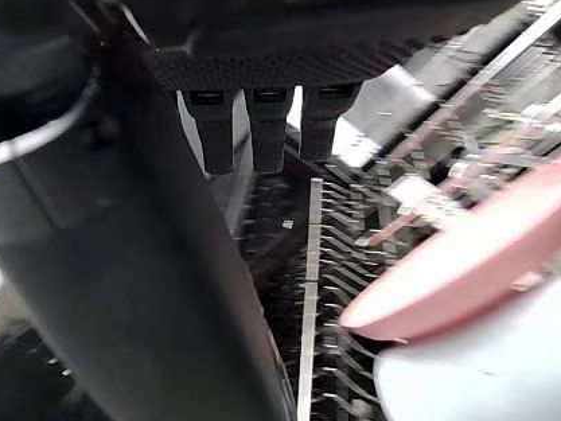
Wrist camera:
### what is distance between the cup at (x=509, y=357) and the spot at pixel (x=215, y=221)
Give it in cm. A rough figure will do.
About 20 cm

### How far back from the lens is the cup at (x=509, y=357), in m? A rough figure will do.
About 0.21 m

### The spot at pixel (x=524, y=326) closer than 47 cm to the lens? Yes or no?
Yes

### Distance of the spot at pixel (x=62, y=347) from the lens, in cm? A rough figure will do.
About 6 cm

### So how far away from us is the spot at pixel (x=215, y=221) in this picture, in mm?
About 70 mm

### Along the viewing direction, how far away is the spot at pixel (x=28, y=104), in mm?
About 52 mm

